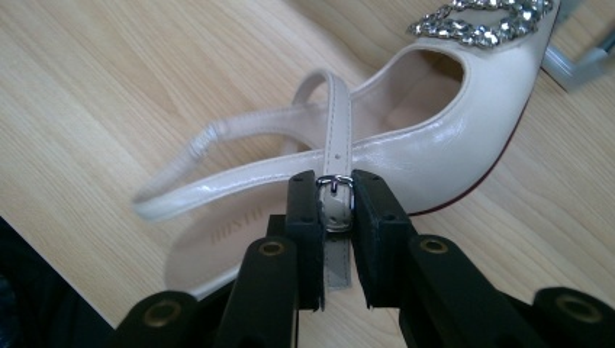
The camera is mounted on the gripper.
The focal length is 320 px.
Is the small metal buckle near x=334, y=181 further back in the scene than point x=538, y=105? nope
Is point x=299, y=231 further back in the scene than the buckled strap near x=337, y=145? nope
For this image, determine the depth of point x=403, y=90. 19.1 centimeters
